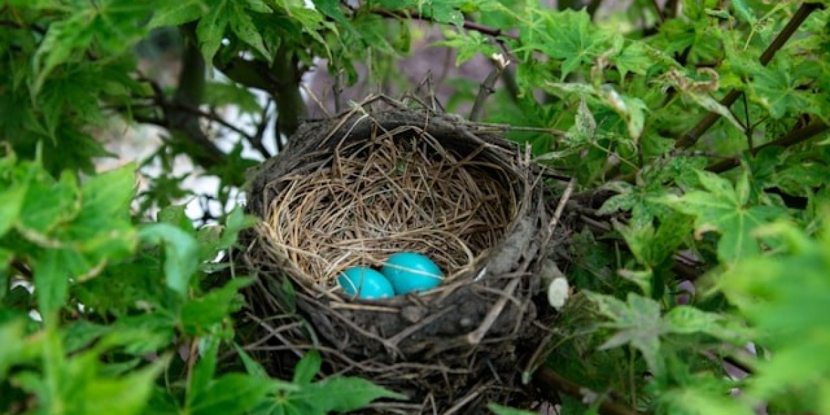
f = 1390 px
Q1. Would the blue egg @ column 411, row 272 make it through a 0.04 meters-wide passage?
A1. Yes.

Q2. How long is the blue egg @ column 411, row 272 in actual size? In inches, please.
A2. Roughly 1.1 inches at its longest.

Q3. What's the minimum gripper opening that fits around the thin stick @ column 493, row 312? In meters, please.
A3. I'd put it at 0.004 meters.

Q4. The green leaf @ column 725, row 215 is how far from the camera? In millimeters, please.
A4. Its depth is about 531 millimeters.

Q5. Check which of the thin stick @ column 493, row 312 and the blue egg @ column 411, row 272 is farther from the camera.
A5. The blue egg is the farther one.

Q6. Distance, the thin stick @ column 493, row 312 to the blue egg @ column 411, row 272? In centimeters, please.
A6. Around 10.1 centimeters, point to point.

